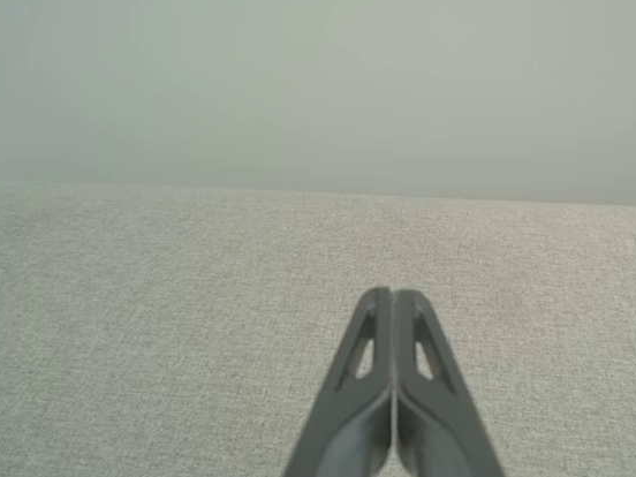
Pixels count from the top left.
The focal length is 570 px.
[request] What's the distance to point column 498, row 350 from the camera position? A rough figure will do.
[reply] Depth: 315mm.
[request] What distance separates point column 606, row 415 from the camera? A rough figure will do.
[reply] I'd say 273mm.
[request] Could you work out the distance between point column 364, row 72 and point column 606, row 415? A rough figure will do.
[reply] Around 483mm, point to point.
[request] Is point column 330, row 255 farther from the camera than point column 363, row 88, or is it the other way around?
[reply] I'd go with point column 363, row 88.
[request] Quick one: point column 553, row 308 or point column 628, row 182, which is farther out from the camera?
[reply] Farther: point column 628, row 182
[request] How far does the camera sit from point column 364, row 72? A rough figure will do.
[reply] It's about 654mm away.
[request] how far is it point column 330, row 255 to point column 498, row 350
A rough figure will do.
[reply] approx 144mm
